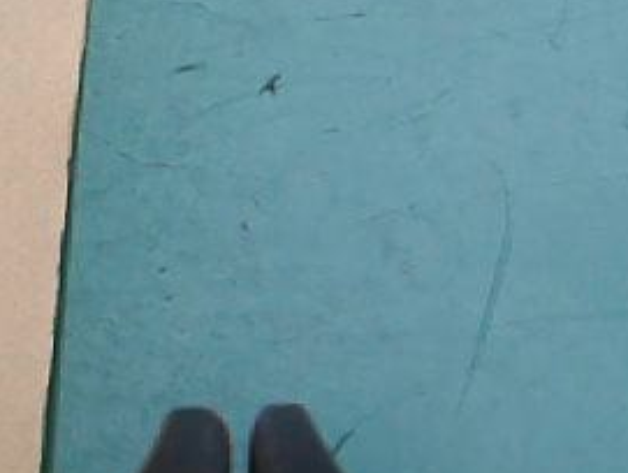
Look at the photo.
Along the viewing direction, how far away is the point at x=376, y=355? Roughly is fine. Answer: about 231 millimetres
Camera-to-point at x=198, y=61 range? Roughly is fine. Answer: about 244 millimetres
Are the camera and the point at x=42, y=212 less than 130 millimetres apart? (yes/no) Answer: no
